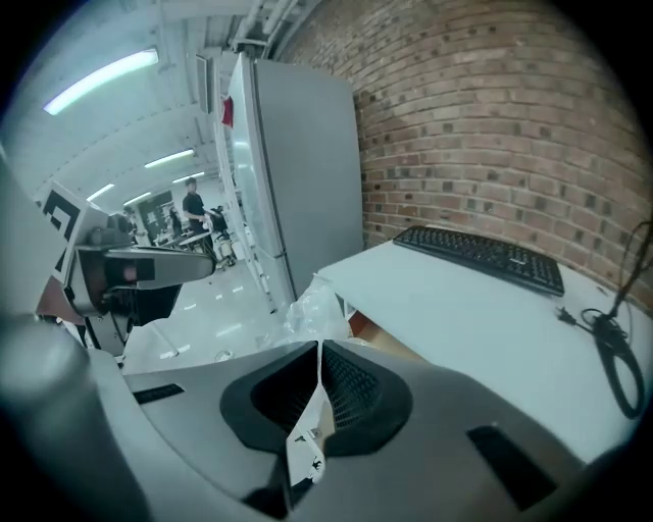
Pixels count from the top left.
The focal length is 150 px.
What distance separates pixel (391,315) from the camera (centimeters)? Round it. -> Roughly 22cm from the viewpoint.
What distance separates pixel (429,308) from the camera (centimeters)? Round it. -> Roughly 22cm from the viewpoint.
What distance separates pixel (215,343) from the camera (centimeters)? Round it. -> Roughly 103cm from the viewpoint.
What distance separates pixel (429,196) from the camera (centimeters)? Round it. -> Roughly 56cm from the viewpoint.
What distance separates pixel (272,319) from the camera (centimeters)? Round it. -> Roughly 124cm from the viewpoint.
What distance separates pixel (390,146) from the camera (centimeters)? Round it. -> Roughly 60cm from the viewpoint.
